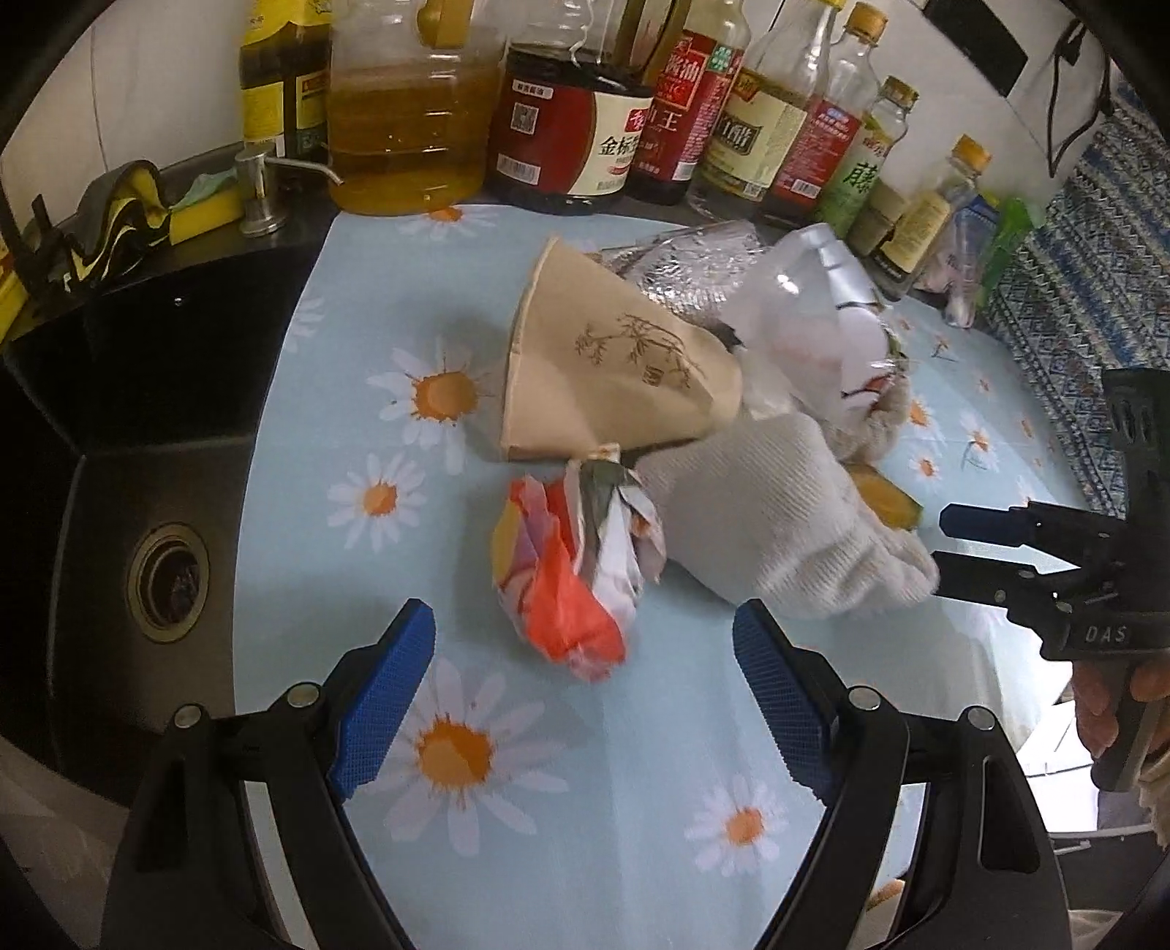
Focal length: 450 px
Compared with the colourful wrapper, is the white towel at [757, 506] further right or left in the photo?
right
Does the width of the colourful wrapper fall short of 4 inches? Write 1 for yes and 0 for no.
1
